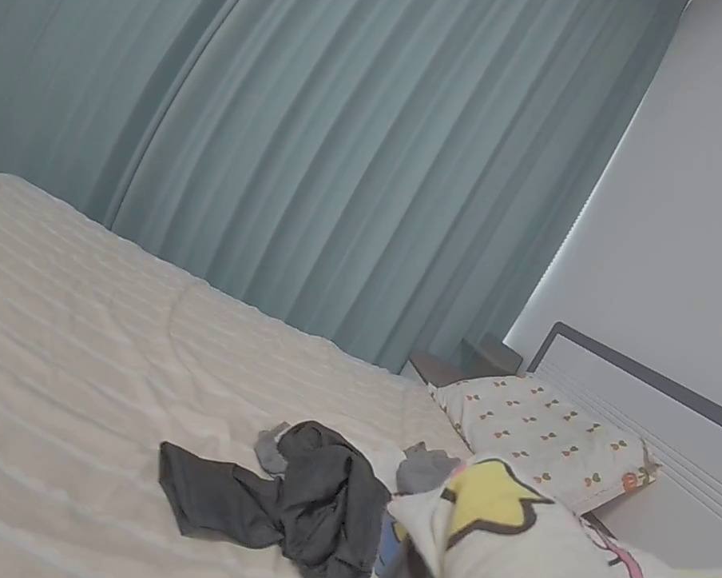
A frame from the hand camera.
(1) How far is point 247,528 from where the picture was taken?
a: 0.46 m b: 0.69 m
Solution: a
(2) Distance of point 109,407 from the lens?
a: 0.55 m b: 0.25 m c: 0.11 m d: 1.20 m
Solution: a
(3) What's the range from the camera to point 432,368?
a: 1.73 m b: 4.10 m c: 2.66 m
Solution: a
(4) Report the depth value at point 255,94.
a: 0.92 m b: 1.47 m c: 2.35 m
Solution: b
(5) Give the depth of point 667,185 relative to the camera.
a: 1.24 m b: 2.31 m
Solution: a
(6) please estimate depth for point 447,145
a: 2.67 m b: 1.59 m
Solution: b
